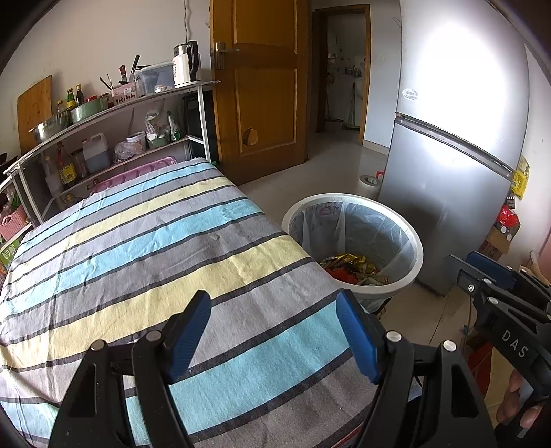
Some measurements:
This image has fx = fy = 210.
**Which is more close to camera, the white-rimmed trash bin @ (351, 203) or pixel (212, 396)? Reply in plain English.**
Pretty sure it's pixel (212, 396).

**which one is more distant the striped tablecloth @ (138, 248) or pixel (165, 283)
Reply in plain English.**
That's the striped tablecloth @ (138, 248).

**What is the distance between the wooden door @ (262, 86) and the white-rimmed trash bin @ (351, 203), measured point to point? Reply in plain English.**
About 1.148m apart.

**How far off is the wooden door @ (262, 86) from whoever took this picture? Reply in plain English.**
Around 1.102m.

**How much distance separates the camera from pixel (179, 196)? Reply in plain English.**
0.329m, roughly.

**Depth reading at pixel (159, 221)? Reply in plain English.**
It's about 0.280m away.

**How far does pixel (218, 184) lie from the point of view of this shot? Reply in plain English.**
Roughly 0.358m.

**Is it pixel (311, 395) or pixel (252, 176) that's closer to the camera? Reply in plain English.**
Pixel (311, 395).

